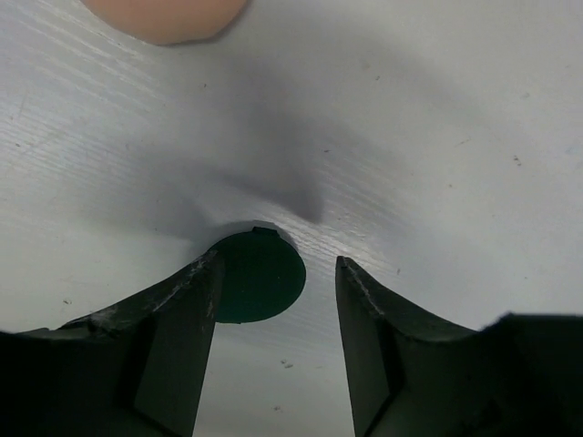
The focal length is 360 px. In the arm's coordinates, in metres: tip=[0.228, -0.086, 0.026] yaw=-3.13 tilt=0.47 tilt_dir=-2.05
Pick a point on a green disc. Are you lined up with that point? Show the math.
Green disc: at (264, 281)
Where the gripper would land: (271, 247)
Gap right in the image ≈ -0.004 m
Gap up in the image ≈ -0.018 m
Image right, in the arm's axes = (cos(yaw), sin(yaw)) = (cos(-3.13), sin(-3.13)) = (-1.000, -0.012)
Image up, in the arm's axes = (-sin(yaw), cos(yaw)) = (0.012, -1.000)
Move = gap right × image right + gap up × image up = -0.004 × (-1.000, -0.012) + (-0.018) × (0.012, -1.000) = (0.004, 0.018) m
Target = tip + move = (0.228, -0.086) + (0.004, 0.018) = (0.232, -0.068) m
Distance to move = √(0.004² + 0.018²) = 0.018 m
Lined up (within 0.02 m)? 0.018 < 0.02, so yes
